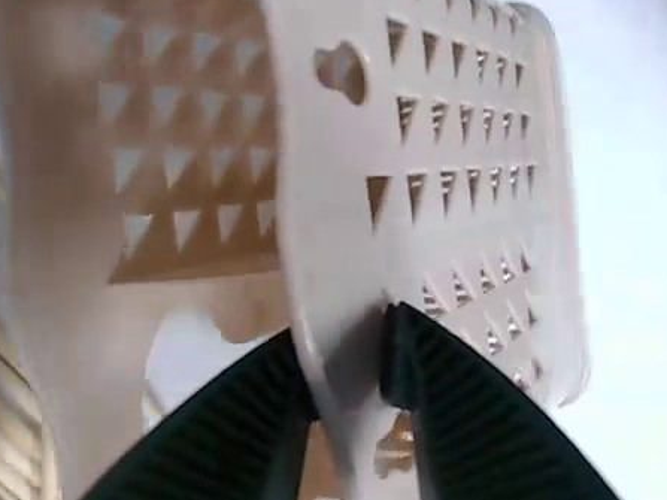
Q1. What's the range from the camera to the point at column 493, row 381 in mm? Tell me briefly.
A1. 111 millimeters or so.

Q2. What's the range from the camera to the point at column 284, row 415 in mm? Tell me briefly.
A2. 107 millimeters or so.

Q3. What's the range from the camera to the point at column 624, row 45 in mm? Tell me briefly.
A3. 330 millimeters or so.

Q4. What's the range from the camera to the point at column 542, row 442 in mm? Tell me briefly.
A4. 95 millimeters or so.

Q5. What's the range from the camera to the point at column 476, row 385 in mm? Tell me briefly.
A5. 110 millimeters or so.

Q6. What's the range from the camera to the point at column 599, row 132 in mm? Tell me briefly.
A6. 321 millimeters or so.

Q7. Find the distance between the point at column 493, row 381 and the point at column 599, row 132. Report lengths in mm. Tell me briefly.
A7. About 247 millimeters.

